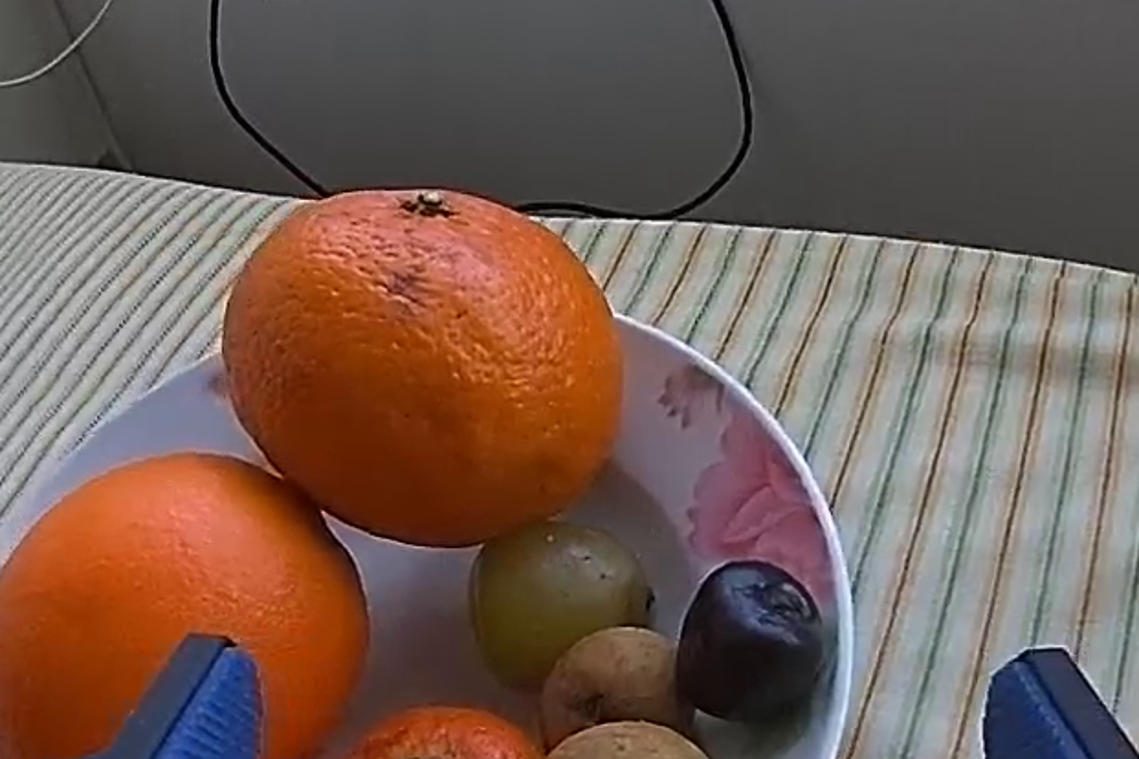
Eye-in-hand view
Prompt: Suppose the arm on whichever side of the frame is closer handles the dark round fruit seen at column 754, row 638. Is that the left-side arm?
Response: No

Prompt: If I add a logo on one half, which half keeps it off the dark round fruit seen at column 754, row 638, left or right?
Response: Left

